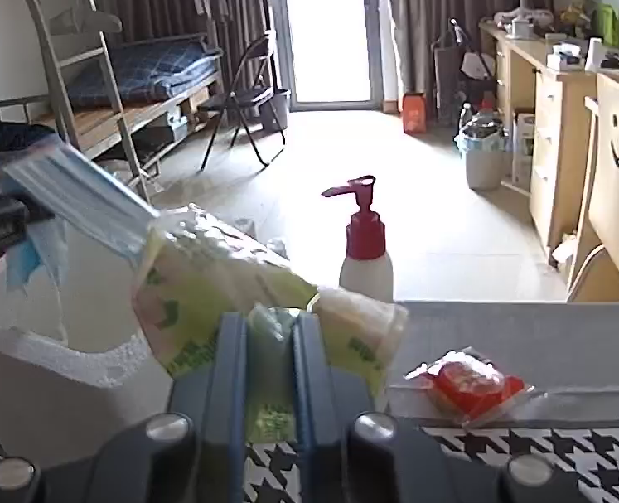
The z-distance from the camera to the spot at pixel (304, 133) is 137.0 in.
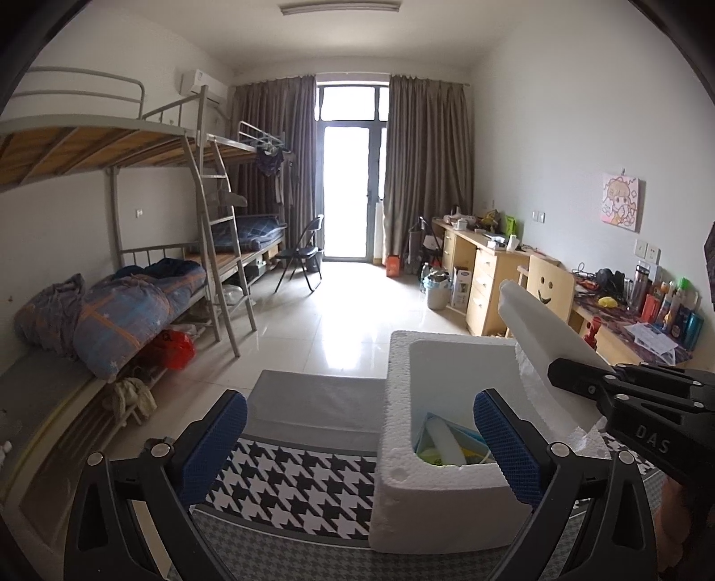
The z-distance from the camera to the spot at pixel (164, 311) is 41.1 in.
